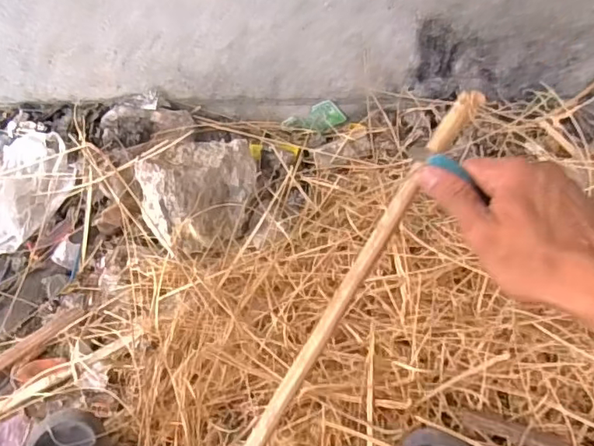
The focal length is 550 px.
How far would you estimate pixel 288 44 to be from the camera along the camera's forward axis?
100.0 cm

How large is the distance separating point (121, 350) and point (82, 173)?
1.186ft

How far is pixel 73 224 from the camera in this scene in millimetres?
953

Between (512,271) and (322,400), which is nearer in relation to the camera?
(512,271)

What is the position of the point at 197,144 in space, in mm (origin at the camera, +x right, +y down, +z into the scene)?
(-191, -148, 1001)

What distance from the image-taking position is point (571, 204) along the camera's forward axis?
1.238ft

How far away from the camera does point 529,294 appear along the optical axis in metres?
0.366

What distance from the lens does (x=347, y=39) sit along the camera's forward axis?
0.994m

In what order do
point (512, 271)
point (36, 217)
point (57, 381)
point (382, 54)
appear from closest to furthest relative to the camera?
point (512, 271) → point (57, 381) → point (36, 217) → point (382, 54)

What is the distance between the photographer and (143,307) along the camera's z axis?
845mm

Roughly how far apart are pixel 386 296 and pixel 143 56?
613mm

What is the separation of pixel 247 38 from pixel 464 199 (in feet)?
2.297

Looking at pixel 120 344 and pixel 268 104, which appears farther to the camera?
pixel 268 104

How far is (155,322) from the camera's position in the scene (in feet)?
2.719

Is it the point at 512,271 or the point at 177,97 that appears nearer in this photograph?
the point at 512,271

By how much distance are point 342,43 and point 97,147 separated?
1.618ft

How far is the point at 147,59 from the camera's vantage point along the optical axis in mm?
997

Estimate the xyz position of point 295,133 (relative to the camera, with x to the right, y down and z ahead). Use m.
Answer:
(-0.010, -0.184, 1.122)

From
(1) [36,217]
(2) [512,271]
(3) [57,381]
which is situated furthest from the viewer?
(1) [36,217]

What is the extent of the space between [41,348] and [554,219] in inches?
29.44

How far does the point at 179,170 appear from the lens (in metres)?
0.915

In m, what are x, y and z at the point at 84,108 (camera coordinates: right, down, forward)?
(-0.435, -0.233, 1.044)

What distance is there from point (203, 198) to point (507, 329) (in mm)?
503
